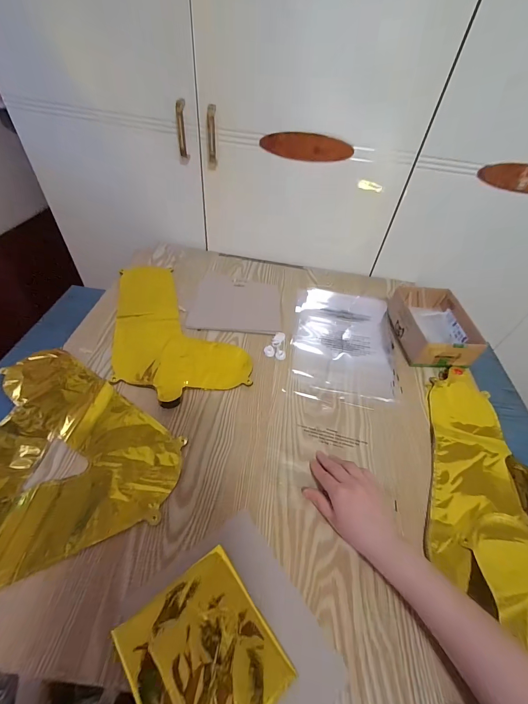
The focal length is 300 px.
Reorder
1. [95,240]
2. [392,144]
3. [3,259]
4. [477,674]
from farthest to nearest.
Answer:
[95,240]
[3,259]
[392,144]
[477,674]

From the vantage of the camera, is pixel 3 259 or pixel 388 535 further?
pixel 3 259

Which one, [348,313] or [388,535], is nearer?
[388,535]

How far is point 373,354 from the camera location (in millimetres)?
619

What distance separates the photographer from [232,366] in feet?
1.843

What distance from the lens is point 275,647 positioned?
1.011ft

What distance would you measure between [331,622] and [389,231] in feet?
2.552

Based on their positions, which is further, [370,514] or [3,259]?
[3,259]

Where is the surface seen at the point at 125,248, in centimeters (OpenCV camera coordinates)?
(-50.1, -37.4, 106.8)

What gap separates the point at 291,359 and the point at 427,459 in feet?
0.928

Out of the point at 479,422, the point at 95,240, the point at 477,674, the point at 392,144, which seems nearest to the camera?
the point at 477,674

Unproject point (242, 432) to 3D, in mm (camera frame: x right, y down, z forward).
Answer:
(-34, 130, 477)

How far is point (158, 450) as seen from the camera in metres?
0.440

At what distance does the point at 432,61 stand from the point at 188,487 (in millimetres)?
820

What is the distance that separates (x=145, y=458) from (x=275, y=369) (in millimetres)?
268

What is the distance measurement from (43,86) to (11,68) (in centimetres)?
7.6

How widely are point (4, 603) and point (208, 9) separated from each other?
916 millimetres

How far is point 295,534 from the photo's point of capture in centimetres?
38.5

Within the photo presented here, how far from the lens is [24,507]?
0.377m

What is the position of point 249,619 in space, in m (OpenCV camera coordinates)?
(-0.016, 0.291, 0.321)

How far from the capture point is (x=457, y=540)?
39.2cm

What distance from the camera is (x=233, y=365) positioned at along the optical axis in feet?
1.852

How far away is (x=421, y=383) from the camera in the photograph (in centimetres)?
57.7
